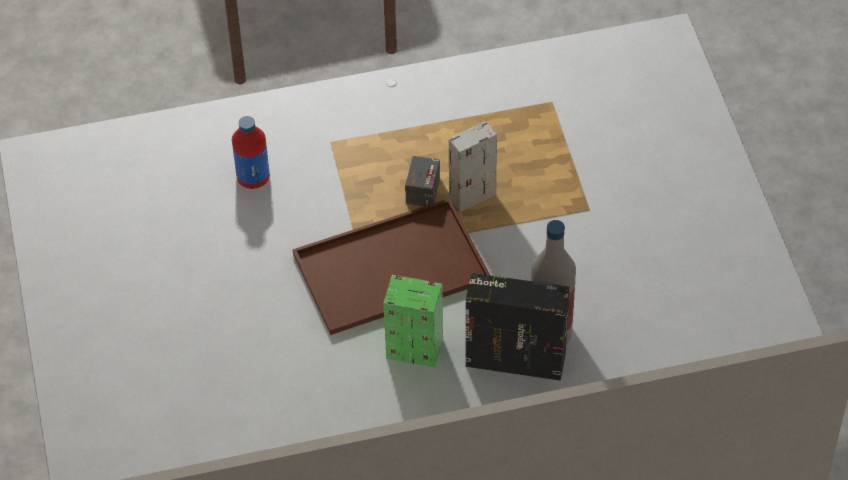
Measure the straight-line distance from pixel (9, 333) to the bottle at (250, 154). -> 1.16 metres
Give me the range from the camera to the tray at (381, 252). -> 4.03 metres
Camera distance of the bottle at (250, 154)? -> 4.06 metres
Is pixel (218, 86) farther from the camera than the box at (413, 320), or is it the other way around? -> pixel (218, 86)
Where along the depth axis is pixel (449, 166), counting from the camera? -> 4.03 metres
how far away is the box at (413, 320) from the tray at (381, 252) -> 0.28 metres
